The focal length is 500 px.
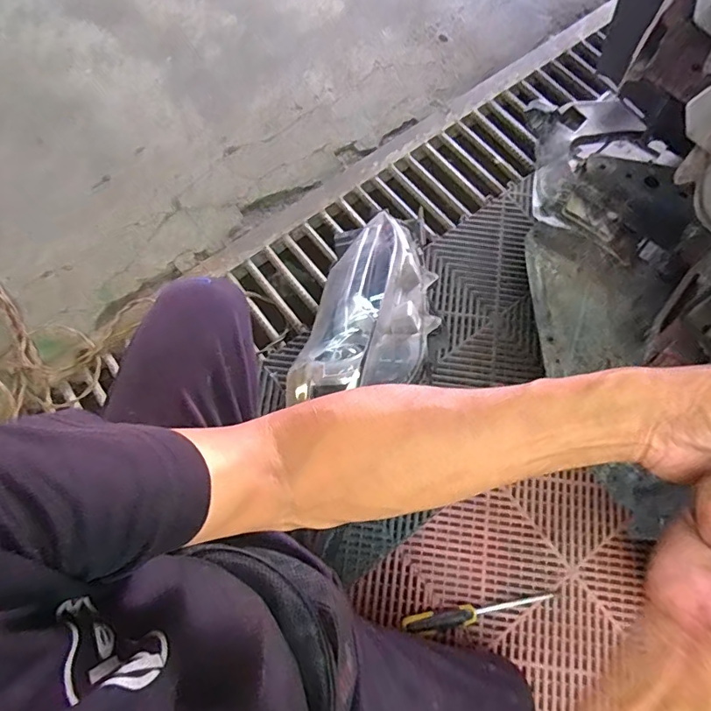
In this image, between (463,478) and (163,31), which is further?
(163,31)

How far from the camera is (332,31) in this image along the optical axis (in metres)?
1.09

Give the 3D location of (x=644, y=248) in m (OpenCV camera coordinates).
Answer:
(0.465, -0.172, 0.806)

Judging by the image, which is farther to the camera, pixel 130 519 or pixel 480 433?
pixel 480 433

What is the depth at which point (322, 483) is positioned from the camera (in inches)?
12.12

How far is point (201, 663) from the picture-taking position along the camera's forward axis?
0.33m

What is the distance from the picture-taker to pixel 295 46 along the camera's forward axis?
107.5cm

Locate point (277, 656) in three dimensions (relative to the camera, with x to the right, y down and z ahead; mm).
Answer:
(-63, 243, 406)

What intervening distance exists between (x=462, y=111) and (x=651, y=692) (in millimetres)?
1084

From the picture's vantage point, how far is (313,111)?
1.04 meters

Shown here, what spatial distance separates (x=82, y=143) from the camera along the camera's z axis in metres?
1.03

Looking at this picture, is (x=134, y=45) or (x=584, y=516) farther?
(x=134, y=45)

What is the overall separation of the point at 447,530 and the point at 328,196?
664mm

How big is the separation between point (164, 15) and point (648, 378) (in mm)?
1228

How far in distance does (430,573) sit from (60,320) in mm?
798

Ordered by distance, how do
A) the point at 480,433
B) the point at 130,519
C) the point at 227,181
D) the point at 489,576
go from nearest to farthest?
the point at 130,519 < the point at 480,433 < the point at 489,576 < the point at 227,181

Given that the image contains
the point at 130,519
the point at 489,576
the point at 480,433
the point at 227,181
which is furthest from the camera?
the point at 227,181

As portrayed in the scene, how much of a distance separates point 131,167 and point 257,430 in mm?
889

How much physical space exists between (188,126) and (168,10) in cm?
30.0

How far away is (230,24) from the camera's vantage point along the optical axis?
41.80 inches

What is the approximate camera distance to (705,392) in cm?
26.4

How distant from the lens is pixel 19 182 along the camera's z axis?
996 mm

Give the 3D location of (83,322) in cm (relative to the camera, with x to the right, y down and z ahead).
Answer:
(-51.0, -6.2, 94.1)
